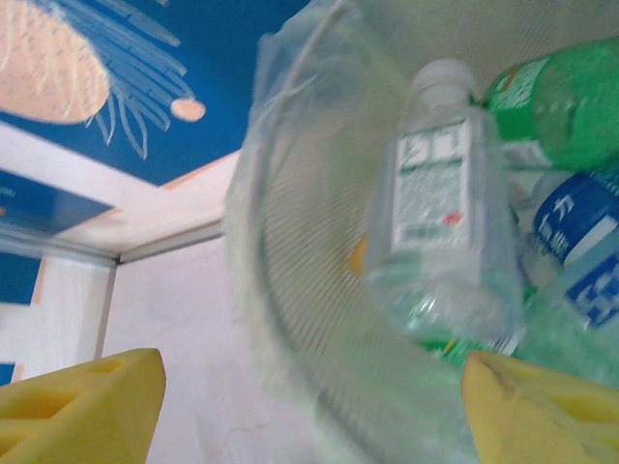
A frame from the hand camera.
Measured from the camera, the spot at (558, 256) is 19.8 centimetres away.
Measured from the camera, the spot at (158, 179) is 54.4 centimetres away.
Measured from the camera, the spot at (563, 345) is 13.9 centimetres away.
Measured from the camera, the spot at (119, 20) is 29.5 centimetres away.
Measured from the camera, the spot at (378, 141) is 24.5 centimetres away.
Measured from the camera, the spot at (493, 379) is 7.9 centimetres away.
